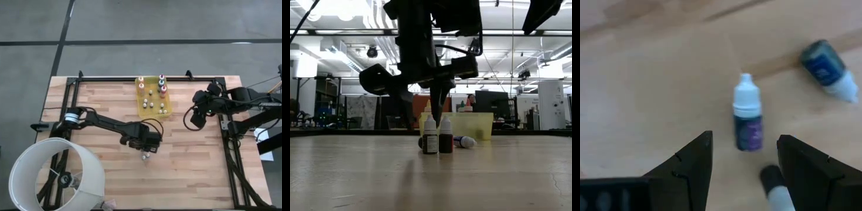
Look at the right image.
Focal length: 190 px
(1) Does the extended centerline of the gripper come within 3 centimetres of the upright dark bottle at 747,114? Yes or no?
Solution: Yes.
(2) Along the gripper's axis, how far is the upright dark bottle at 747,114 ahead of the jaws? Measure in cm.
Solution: 1.0 centimetres.
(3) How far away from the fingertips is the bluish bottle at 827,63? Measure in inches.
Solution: That's about 2.5 inches.
